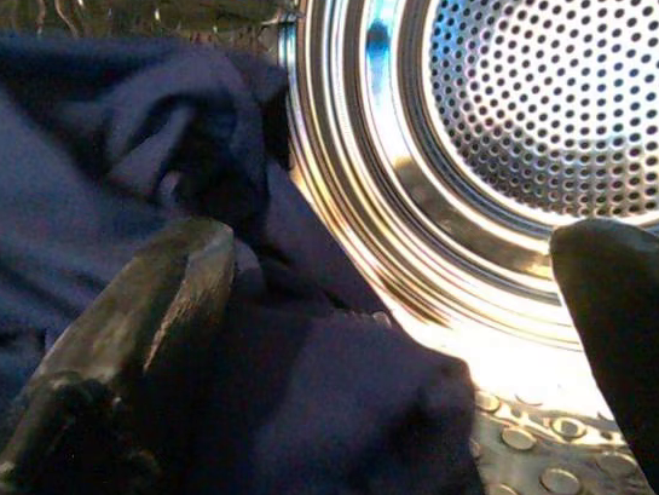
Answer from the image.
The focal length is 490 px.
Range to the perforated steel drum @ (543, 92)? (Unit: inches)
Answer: About 18.1 in
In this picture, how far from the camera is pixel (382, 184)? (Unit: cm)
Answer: About 51.5 cm
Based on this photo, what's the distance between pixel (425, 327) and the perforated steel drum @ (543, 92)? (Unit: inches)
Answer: About 9.8 in
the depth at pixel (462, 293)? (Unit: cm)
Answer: About 47.3 cm
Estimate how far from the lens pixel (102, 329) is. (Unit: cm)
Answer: About 6.0 cm
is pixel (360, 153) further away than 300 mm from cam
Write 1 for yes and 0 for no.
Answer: 1
